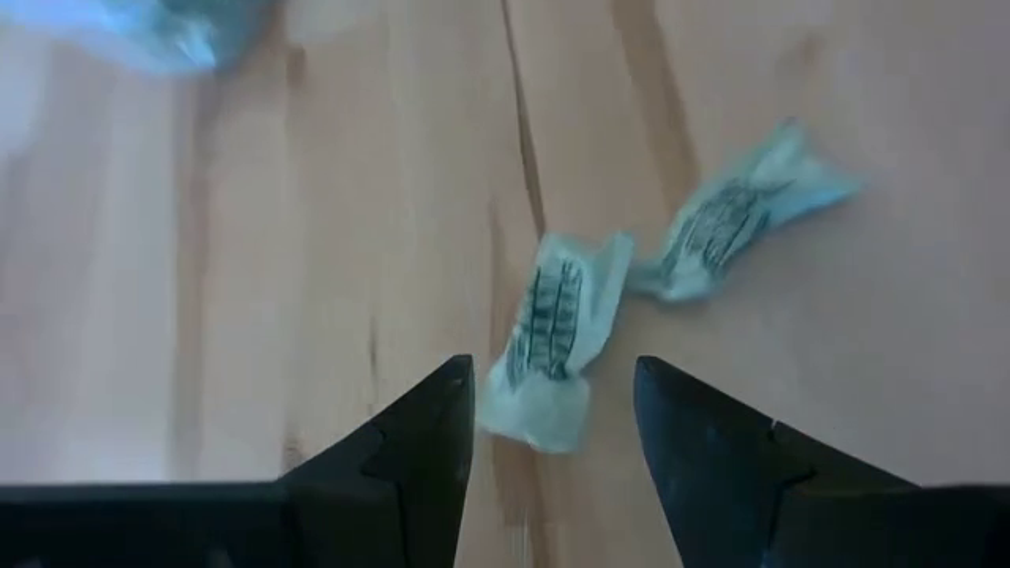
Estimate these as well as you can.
Ignore everything else; how wide is the candy wrapper seen at x=534, y=396 in cm? Number only.
=> 2.2
The length of the candy wrapper seen at x=534, y=396 is what in cm? Number only.
=> 5.1
If I'm looking through this camera, how far away is the candy wrapper seen at x=534, y=396 in cm? Number only.
=> 12.2
